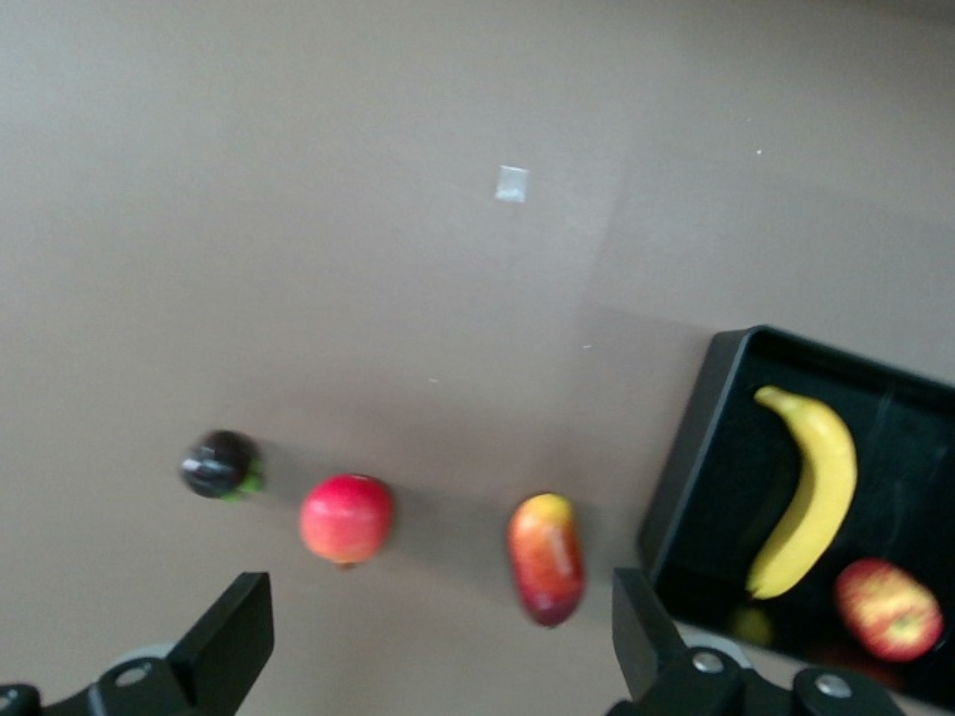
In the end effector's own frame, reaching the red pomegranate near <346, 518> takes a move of 0.11 m to the left, 0.10 m down and 0.32 m forward.
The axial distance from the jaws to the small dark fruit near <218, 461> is 0.35 m.
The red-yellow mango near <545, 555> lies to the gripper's right.
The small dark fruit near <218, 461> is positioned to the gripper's left.
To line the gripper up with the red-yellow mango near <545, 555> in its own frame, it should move 0.07 m to the right and 0.13 m down.
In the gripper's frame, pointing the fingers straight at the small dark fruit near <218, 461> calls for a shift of 0.23 m to the left and 0.06 m down.
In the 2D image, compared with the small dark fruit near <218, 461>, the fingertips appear lower.
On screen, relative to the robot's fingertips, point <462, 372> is higher.
